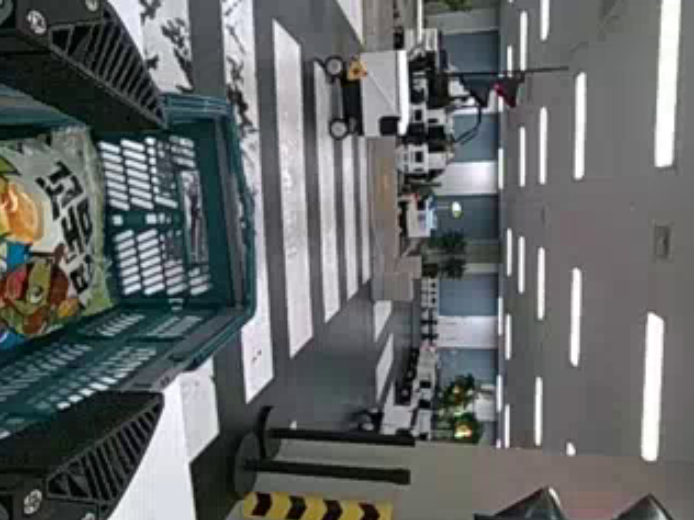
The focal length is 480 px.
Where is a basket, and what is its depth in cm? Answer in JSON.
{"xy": [181, 231], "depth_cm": 47.1}
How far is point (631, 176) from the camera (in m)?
4.211
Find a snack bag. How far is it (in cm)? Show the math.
Location: (25, 281)
Endpoints: (14, 143), (28, 338)
Size in pixels = sqrt((28 - 14)^2 + (338 - 143)^2) = 196 px
Actual size ≈ 14.3 cm
Depth = focal length * actual size / size in pixels = 480 * 14.3 / 196 = 35.0 cm
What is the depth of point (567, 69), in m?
6.111
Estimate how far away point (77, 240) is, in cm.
39.0
